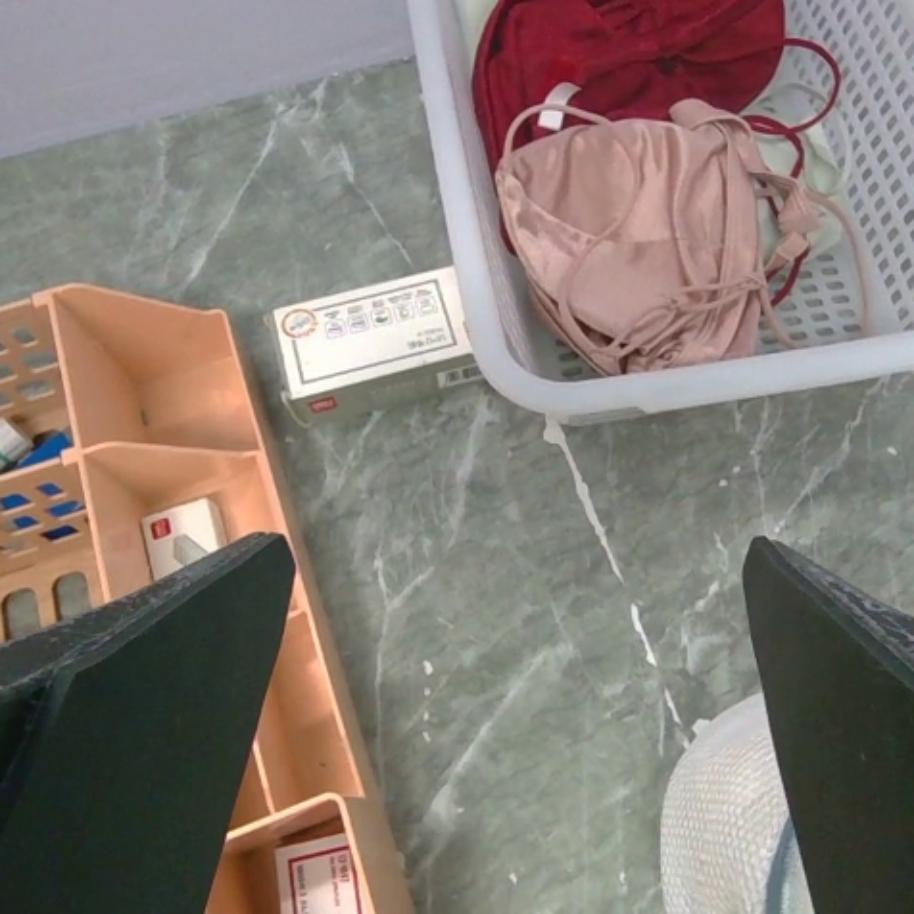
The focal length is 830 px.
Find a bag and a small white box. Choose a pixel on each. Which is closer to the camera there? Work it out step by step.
Bag: pixel (632, 194), depth ≈ 42.5 cm
Small white box: pixel (181, 529), depth ≈ 36.5 cm
Comparison: 36.5 < 42.5
Closer: small white box
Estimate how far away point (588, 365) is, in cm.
44.6
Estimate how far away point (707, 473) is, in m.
0.429
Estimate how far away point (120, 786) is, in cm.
9.1
